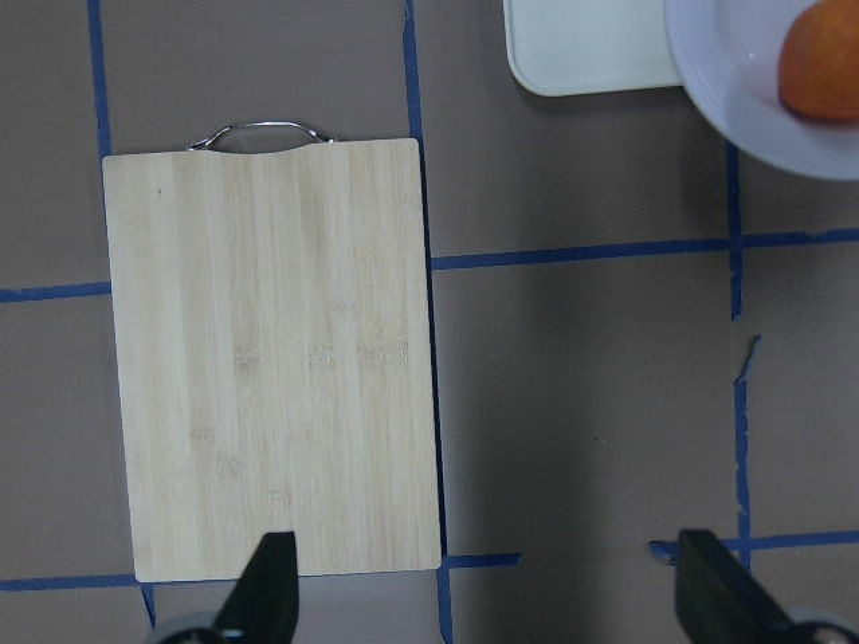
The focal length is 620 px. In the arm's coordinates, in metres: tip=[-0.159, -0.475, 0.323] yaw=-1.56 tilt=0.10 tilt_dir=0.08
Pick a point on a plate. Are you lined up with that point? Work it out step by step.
Plate: pixel (722, 40)
Where the gripper would land: (455, 390)
Error right in the picture ~ 0.178 m
Error up in the picture ~ 0.233 m
Picture right, in the arm's axes = (cos(yaw), sin(yaw)) = (cos(-1.56), sin(-1.56)) = (0.011, -1.000)
Picture up, in the arm's axes = (-sin(yaw), cos(yaw)) = (1.000, 0.011)
Move = error right * picture right + error up * picture up = 0.178 * (0.011, -1.000) + 0.233 * (1.000, 0.011) = (0.235, -0.175) m
Goal = tip + move = (-0.159, -0.475) + (0.235, -0.175) = (0.076, -0.650) m
Distance to move = sqrt(0.235**2 + (-0.175)**2) = 0.293 m
Lined up (within 0.02 m)? 0.293 >= 0.02, so no
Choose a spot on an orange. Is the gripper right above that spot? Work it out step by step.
Orange: pixel (819, 61)
Where the gripper would land: (455, 390)
Error right in the picture ~ 0.211 m
Error up in the picture ~ 0.200 m
Picture right, in the arm's axes = (cos(yaw), sin(yaw)) = (cos(-1.56), sin(-1.56)) = (0.011, -1.000)
Picture up, in the arm's axes = (-sin(yaw), cos(yaw)) = (1.000, 0.011)
Move = error right * picture right + error up * picture up = 0.211 * (0.011, -1.000) + 0.200 * (1.000, 0.011) = (0.202, -0.209) m
Goal = tip + move = (-0.159, -0.475) + (0.202, -0.209) = (0.043, -0.684) m
Distance to move = sqrt(0.202**2 + (-0.209)**2) = 0.291 m
Lined up (within 0.02 m)? 0.291 >= 0.02, so no
